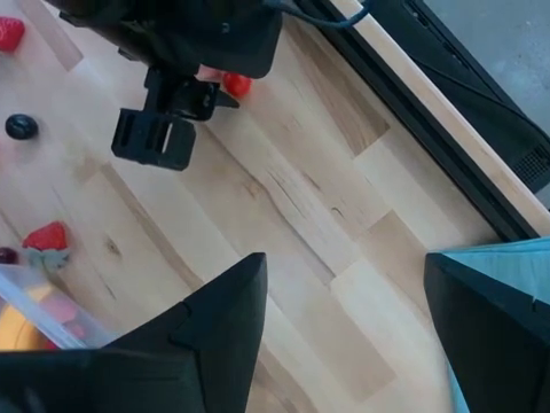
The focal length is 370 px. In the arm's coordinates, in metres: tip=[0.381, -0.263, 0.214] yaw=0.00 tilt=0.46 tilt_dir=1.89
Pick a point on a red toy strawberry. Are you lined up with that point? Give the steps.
Red toy strawberry: at (45, 246)
Spot straight below the gripper: (369, 244)
Offset right in the image: about -0.291 m
Offset up in the image: about -0.005 m
Image right, in the arm's axes = (cos(yaw), sin(yaw)) = (cos(0.00), sin(0.00)) = (1.000, 0.000)
Image up, in the arm's axes = (-sin(yaw), cos(yaw)) = (0.000, 1.000)
Move = offset right * image right + offset up * image up = -0.291 * (1.000, 0.000) + (-0.005) * (0.000, 1.000) = (-0.291, -0.005) m
Goal = tip + move = (0.381, -0.263) + (-0.291, -0.005) = (0.090, -0.268) m
Length of the move = sqrt((-0.291)^2 + (-0.005)^2) = 0.291 m
Lined up (within 0.02 m)? 0.291 >= 0.02, so no
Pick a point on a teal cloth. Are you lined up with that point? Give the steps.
Teal cloth: at (544, 265)
Spot straight below the gripper: (369, 244)
Offset right in the image: about 0.133 m
Offset up in the image: about -0.014 m
Image right, in the arm's axes = (cos(yaw), sin(yaw)) = (cos(0.00), sin(0.00)) = (1.000, 0.000)
Image up, in the arm's axes = (-sin(yaw), cos(yaw)) = (0.000, 1.000)
Move = offset right * image right + offset up * image up = 0.133 * (1.000, 0.000) + (-0.014) * (0.000, 1.000) = (0.133, -0.014) m
Goal = tip + move = (0.381, -0.263) + (0.133, -0.014) = (0.514, -0.277) m
Length of the move = sqrt(0.133^2 + (-0.014)^2) = 0.134 m
Lined up (within 0.02 m)? 0.134 >= 0.02, so no
